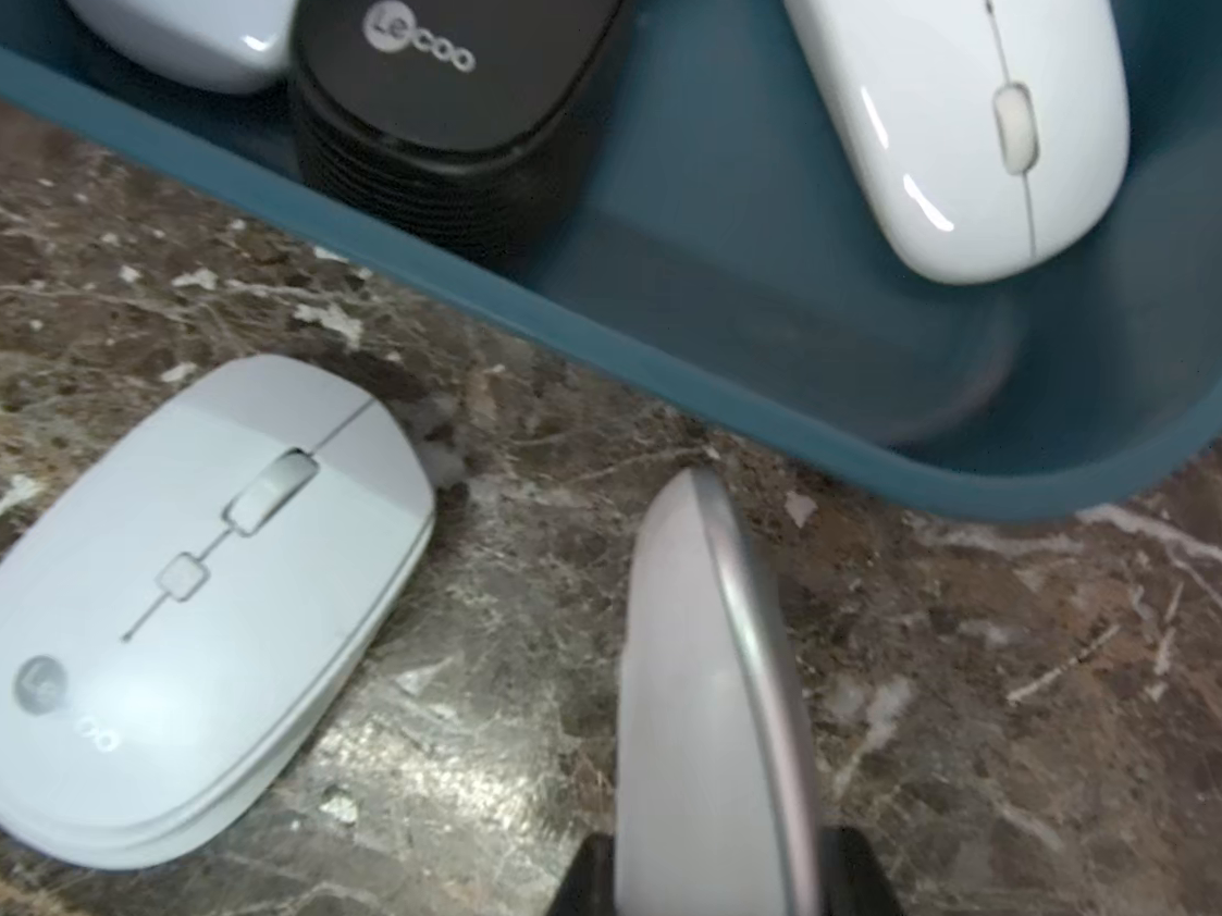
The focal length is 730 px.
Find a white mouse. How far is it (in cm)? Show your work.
Location: (162, 636)
Edge pixels: (55, 506), (318, 718)
Apparent size = sqrt((318 - 55)^2 + (718 - 506)^2) = 338 px
Real size ≈ 5.9 cm
Distance = focal length * real size / apparent size = 730 * 5.9 / 338 = 12.7 cm
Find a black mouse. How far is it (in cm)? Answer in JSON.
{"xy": [467, 2], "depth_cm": 13.8}
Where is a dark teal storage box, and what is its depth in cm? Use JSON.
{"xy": [1011, 400], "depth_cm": 16.2}
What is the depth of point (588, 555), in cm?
16.4
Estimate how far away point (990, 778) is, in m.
0.168
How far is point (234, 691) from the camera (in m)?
0.131
